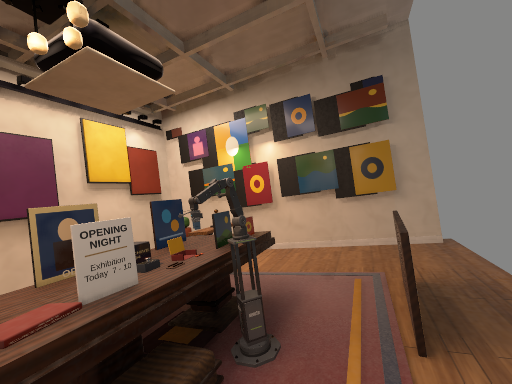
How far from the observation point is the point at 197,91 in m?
5.746

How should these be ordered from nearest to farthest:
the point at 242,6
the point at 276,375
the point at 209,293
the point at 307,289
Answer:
1. the point at 276,375
2. the point at 209,293
3. the point at 307,289
4. the point at 242,6

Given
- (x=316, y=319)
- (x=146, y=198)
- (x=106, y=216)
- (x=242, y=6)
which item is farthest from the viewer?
(x=146, y=198)

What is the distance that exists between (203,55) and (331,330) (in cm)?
491.1

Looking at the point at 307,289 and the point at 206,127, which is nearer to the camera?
the point at 307,289

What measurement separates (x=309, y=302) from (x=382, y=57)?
461.5 cm

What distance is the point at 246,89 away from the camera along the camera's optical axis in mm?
5709

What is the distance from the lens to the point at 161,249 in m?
2.708

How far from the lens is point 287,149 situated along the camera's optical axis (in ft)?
17.515

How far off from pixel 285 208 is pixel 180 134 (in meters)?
3.510

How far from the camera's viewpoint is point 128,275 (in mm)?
1444

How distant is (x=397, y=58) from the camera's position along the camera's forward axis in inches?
174.45

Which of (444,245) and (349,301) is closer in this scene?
(349,301)

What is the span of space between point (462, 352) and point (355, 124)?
3.919m

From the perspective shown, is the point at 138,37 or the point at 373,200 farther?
the point at 373,200

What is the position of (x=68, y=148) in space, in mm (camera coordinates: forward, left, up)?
(4505, 3551, 824)

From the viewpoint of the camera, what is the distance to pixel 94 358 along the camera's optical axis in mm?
974

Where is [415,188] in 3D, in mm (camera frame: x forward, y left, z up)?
(4373, -2933, 64)

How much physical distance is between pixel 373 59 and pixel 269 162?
286.3 centimetres

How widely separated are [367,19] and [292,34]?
1.329 metres

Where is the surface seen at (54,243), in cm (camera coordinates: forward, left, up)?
(183.5, 155.5, -39.7)

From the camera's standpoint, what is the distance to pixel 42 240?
1773 millimetres

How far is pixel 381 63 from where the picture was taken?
4.540 meters
